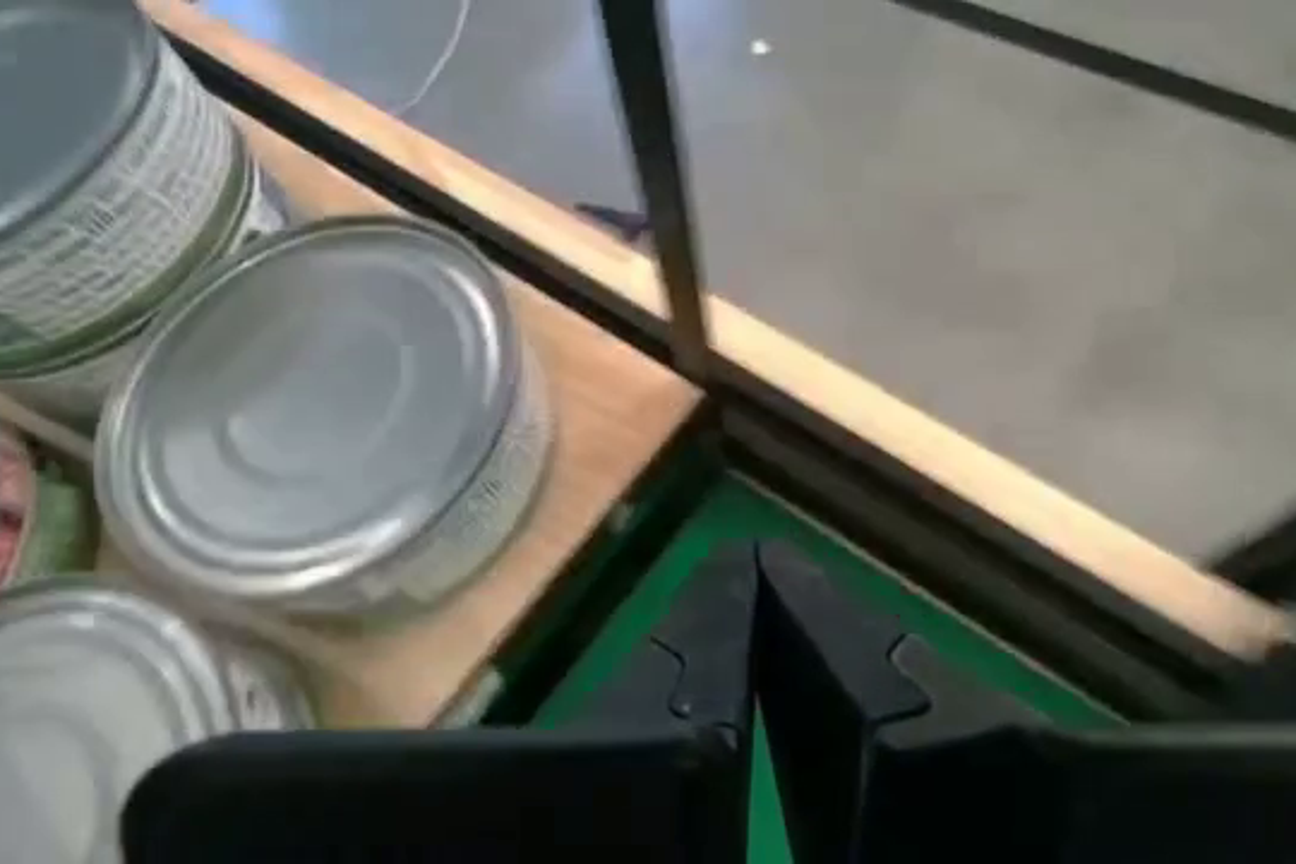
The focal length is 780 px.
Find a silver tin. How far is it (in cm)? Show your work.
Pixel: (313, 411)
Edge pixels: (169, 587), (498, 281)
Apparent span = sqrt((498 - 169)^2 + (587 - 281)^2) = 449 px
Actual span ≈ 8.3 cm
Distance from the camera = focal length * actual span / apparent span = 780 * 8.3 / 449 = 14.4 cm
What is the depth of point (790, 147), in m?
1.407
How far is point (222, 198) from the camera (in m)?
0.168
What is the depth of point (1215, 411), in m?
1.082
